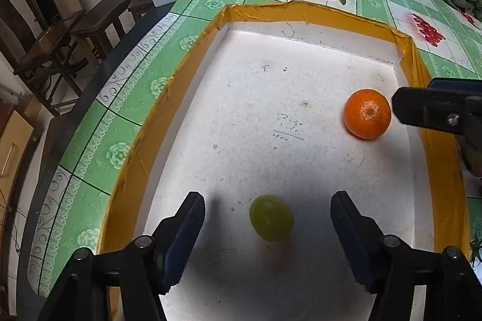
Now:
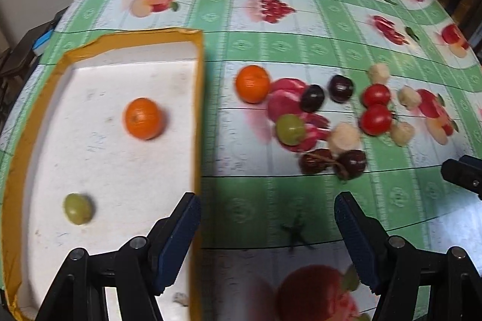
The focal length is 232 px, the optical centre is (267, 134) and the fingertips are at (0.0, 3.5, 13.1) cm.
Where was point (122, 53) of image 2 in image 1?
[310, 29]
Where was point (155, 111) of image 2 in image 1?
[387, 109]
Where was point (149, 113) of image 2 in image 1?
[381, 110]
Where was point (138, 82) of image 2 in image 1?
[333, 69]
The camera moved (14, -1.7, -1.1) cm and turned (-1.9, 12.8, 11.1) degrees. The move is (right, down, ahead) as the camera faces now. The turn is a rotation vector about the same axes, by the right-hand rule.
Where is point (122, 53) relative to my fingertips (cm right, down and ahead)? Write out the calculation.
In image 1: (310, 29)
Lens distortion: too large to triangulate
Depth ≈ 21.3 cm
Right of the camera ≈ -16.4 cm
Down from the camera ≈ -9.2 cm
From the fingertips = (right, down, depth) - fingertips = (-16.4, -9.2, 21.3) - (0.0, 3.5, 13.1) = (-16.4, -12.7, 8.2) cm
Between the fingers? no
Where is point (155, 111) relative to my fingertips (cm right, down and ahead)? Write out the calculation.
In image 1: (387, 109)
Lens distortion: too large to triangulate
Depth ≈ 17.6 cm
Right of the camera ≈ -9.2 cm
Down from the camera ≈ -1.9 cm
From the fingertips = (right, down, depth) - fingertips = (-9.2, -1.9, 17.6) - (0.0, 3.5, 13.1) = (-9.2, -5.4, 4.5) cm
Between the fingers? no
